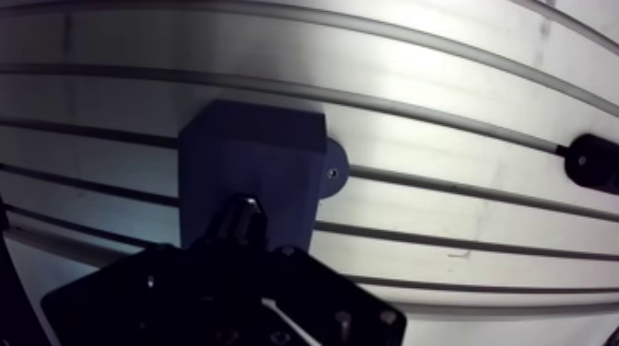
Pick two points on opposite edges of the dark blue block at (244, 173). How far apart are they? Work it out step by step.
Actual span ≈ 7.4 cm
Edges: (179, 173), (323, 175)
Span in the image = sqrt((323 - 179)^2 + (175 - 173)^2) = 144 px
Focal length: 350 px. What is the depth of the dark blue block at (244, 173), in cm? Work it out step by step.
Distance from the camera = focal length * actual span / span in the image = 350 * 7.4 / 144 = 18.0 cm
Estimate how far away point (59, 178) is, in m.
0.263
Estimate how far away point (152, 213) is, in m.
0.270
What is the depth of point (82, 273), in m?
0.292
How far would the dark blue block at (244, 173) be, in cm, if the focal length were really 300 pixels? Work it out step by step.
Distance from the camera = focal length * actual span / span in the image = 300 * 7.4 / 144 = 15.4 cm
